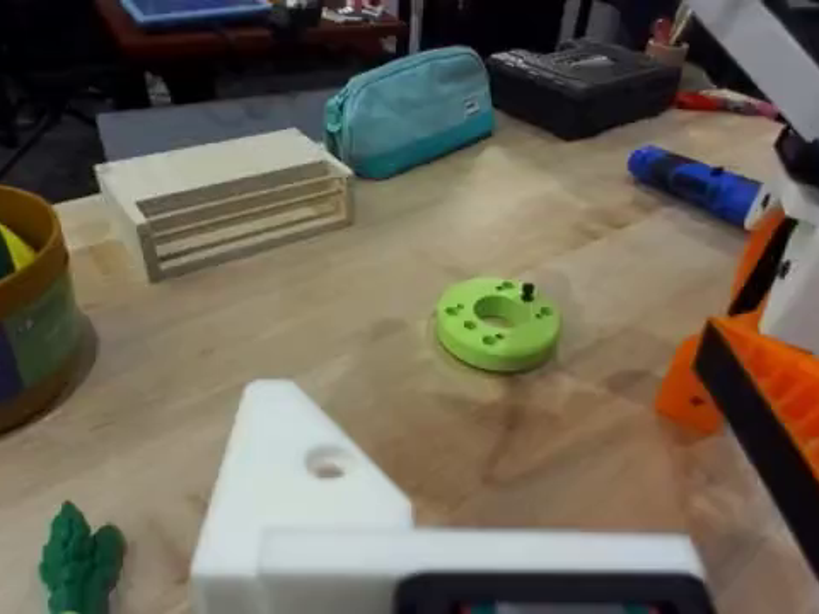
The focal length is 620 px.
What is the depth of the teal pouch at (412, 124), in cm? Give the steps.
Real span ≈ 10.6 cm
Edge pixels: (388, 63), (427, 161)
Apparent span = √((427 − 388)² + (161 − 63)²) = 105 px
Distance = focal length × real span ÷ apparent span = 620 × 10.6 ÷ 105 = 62.6 cm
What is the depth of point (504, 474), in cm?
35.5
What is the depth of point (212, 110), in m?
1.470
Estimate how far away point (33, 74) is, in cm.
190.8
